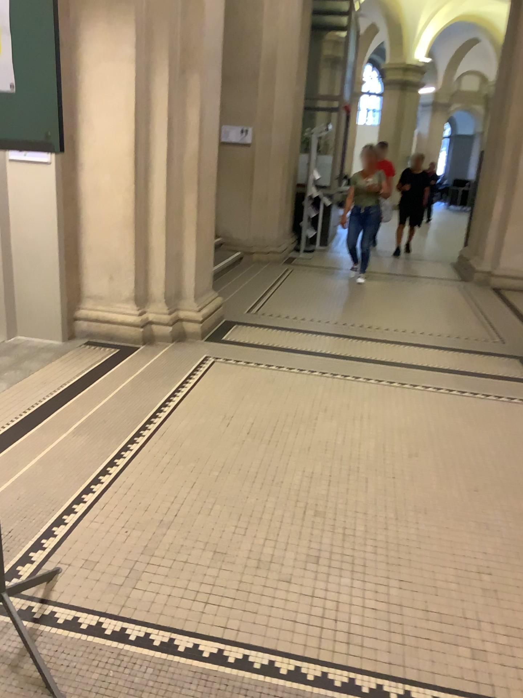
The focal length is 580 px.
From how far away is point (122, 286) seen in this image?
14.8 ft

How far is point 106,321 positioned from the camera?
4500 millimetres

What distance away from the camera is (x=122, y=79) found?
13.3 ft

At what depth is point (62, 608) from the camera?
1.89m

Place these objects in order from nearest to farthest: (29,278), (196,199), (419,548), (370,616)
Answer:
(370,616) → (419,548) → (29,278) → (196,199)

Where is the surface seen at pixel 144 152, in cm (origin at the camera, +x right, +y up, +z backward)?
(-85, 138, -425)

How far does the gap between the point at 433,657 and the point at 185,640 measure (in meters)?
0.78

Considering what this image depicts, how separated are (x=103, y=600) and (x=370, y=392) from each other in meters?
2.38

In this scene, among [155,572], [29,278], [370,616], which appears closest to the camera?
[370,616]

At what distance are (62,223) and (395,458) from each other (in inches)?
113

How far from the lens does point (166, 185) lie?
4.36m

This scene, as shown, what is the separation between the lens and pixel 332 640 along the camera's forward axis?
1844 millimetres

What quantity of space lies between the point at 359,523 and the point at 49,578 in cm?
123

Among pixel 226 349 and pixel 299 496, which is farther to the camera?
pixel 226 349

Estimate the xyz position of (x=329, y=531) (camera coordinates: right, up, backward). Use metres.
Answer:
(0.28, -0.78, -2.38)

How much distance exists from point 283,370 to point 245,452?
1.28 m

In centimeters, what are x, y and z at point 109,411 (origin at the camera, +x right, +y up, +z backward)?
(-86, -40, -329)

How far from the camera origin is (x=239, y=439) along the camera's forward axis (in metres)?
3.11

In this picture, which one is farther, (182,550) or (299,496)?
(299,496)

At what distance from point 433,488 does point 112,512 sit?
58.5 inches

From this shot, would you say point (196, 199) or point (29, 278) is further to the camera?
point (196, 199)

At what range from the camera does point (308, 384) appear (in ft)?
13.0

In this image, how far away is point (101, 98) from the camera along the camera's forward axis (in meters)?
4.06
